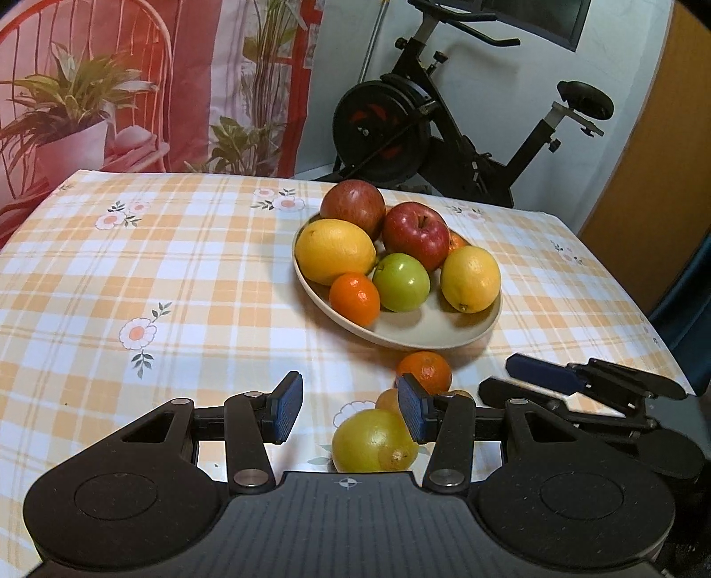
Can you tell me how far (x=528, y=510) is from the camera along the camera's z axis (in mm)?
46

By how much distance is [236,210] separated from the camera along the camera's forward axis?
0.344 meters

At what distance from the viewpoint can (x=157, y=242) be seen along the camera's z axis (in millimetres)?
283

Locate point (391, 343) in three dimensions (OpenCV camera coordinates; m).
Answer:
(0.029, 0.029, 0.225)

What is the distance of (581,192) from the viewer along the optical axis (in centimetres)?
107.8

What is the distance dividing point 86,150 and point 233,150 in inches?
15.88

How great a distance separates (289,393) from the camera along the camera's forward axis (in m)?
0.123

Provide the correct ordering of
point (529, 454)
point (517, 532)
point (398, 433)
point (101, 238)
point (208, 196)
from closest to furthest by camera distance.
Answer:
point (517, 532)
point (529, 454)
point (398, 433)
point (101, 238)
point (208, 196)

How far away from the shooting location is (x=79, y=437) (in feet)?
0.477

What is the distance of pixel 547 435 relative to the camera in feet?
0.251

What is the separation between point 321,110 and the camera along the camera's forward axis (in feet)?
4.429

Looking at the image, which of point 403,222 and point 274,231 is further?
point 274,231

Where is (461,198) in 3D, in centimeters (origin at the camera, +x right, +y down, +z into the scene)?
(45.3, -41.4, 123.1)

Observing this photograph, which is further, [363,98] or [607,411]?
[363,98]

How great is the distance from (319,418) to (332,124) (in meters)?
1.478

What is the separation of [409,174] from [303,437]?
4.194ft

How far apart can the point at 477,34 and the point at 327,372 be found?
144.6 cm

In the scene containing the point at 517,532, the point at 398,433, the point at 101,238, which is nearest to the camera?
the point at 517,532

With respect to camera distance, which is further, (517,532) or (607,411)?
(607,411)

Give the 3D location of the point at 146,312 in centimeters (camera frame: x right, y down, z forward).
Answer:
(-15.8, 0.9, 22.6)

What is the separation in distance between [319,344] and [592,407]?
0.855 feet

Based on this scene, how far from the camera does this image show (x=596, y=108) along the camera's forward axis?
677 millimetres

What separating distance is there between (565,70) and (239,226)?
1388mm
